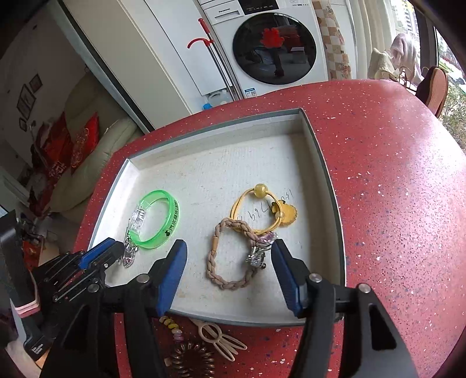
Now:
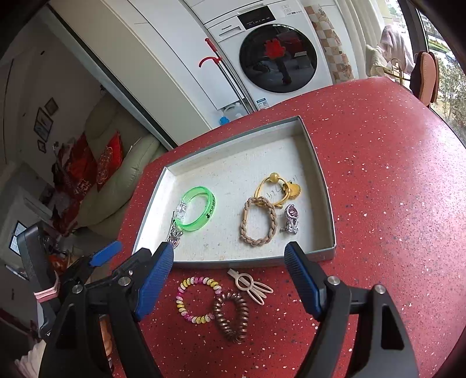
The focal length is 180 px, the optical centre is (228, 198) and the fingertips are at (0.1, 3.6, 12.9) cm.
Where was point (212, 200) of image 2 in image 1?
[174, 211]
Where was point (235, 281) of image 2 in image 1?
[198, 330]
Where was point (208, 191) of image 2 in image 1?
[170, 198]
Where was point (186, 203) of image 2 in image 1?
[145, 209]
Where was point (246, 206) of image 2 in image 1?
[217, 231]
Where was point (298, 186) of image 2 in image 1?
[294, 208]
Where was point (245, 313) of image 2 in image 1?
[211, 369]
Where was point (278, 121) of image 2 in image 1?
[271, 113]
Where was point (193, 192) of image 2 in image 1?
[153, 196]
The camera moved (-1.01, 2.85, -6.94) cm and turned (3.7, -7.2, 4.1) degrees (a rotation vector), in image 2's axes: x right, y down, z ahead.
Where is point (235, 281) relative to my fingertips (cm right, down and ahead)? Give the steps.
In image 1: (198, 330)
Lens distortion: too large to triangulate
Depth ≈ 18.3 cm
Right of the camera ≈ 0.8 cm
Down from the camera ≈ 9.1 cm
Offset = (right, down, depth) - fingertips = (0.8, 9.1, 18.3) - (0.1, 3.6, 12.9) = (0.7, 5.5, 5.4) cm
Would closing now pinch that exact spot? no
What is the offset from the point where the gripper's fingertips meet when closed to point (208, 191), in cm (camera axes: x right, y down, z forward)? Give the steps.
In image 1: (170, 198)
Lens distortion: small
Without the rotation = (170, 198) rotated by (-3.7, 7.2, -4.1) degrees = (195, 213)
Disparity in y = 213 - 191 = 22 px
Pixels from centre = 213 - 198 = 15 px
Depth = (focal length · move down - pixels from centre · move ahead) / disparity = (180 · 2.85 - 15 · (-6.94)) / 22 = (513 - (-104.1)) / 22 = 617.1 / 22 = 28.1 cm
Right of the camera = (x - centre x) · depth / focal length = (208 - 228) · 28.1 / 180 = -3.1 cm
Down from the camera = (y - centre y) · depth / focal length = (191 - 198) · 28.1 / 180 = -1.1 cm
Offset = (right, down, depth) - fingertips = (-3.1, -1.1, 28.1) - (0.1, 3.6, 12.9) = (-3.2, -4.7, 15.2) cm
Would closing now pinch that exact spot? no
